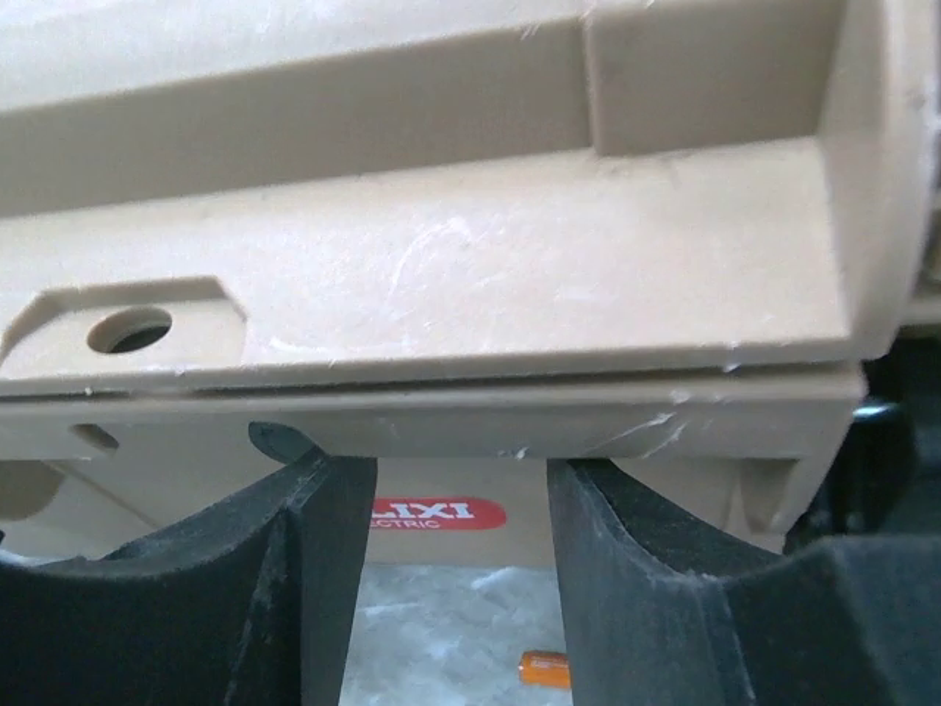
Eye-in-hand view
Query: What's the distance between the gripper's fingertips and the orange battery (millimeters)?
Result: Roughly 119mm.
